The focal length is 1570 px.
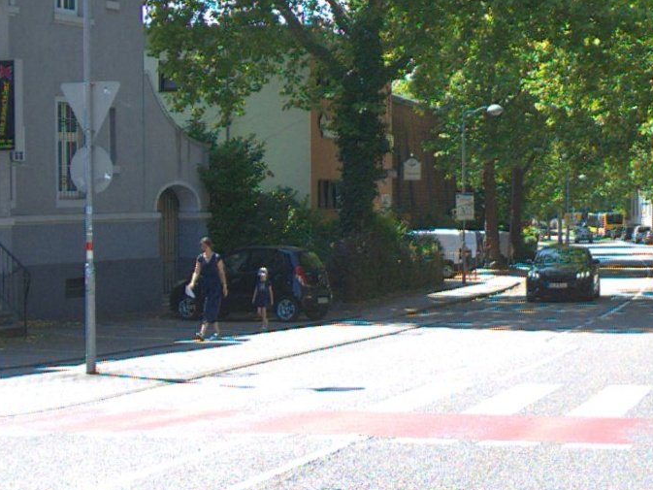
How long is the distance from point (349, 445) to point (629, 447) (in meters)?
2.14

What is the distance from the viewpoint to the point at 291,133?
46.5m

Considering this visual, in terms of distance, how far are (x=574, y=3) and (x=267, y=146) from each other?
48.5 ft

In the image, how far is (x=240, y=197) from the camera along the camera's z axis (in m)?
38.1

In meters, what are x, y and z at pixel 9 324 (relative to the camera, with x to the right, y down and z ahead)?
(-5.56, 1.34, 27.77)

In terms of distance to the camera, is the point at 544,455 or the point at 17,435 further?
the point at 17,435

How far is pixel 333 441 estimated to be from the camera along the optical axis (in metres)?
12.4

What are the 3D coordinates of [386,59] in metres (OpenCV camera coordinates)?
(1.77, -5.22, 46.28)

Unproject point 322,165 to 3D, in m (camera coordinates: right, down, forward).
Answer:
(-0.12, -2.30, 47.49)

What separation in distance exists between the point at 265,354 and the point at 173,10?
20.3 meters

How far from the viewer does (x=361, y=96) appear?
39990 millimetres

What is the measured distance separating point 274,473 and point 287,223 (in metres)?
32.9

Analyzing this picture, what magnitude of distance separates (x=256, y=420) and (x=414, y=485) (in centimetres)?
430

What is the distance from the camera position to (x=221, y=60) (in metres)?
39.5

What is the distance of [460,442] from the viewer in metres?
12.2

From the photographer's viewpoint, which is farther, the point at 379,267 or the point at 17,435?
the point at 379,267

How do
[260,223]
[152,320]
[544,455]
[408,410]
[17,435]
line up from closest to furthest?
[544,455], [17,435], [408,410], [152,320], [260,223]

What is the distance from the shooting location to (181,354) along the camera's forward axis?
2383cm

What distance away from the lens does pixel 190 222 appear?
37.7m

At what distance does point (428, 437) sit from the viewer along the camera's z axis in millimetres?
12492

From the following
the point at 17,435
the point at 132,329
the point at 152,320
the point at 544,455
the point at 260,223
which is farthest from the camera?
the point at 260,223

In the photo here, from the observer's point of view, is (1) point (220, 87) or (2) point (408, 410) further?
(1) point (220, 87)

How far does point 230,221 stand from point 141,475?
2732 cm
